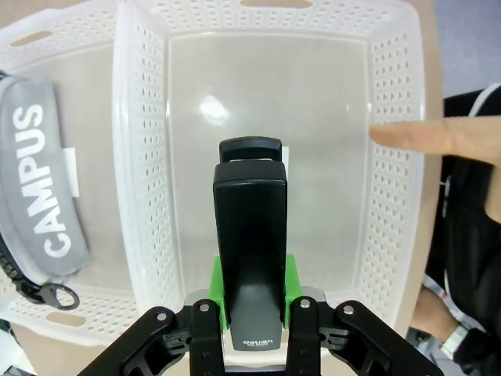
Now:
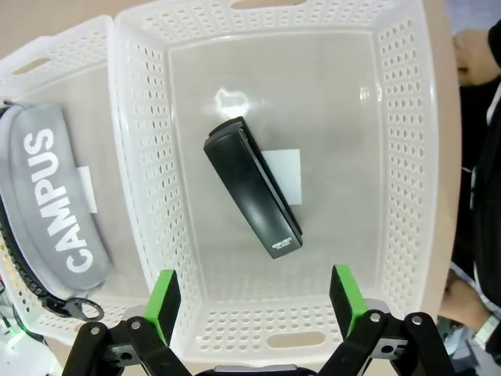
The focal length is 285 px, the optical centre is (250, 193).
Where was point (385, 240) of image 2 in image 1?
[364, 242]
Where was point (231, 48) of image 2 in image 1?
[231, 44]
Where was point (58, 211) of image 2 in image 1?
[40, 191]
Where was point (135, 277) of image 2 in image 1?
[112, 267]
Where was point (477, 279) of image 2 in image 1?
[447, 287]
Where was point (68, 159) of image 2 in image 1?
[55, 139]
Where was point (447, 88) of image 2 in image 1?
[432, 102]
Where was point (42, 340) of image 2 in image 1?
[8, 328]
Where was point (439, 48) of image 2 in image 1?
[428, 64]
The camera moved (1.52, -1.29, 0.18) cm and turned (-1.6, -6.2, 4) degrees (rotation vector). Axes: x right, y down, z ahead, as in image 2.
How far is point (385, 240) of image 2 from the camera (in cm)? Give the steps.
Match in image 1: (364, 242)
Lens distortion: too large to triangulate
Estimated depth ≈ 24.9 cm
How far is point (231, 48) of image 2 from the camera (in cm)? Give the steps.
Match in image 1: (231, 44)
Lens distortion: too large to triangulate
Estimated depth ≈ 22.3 cm
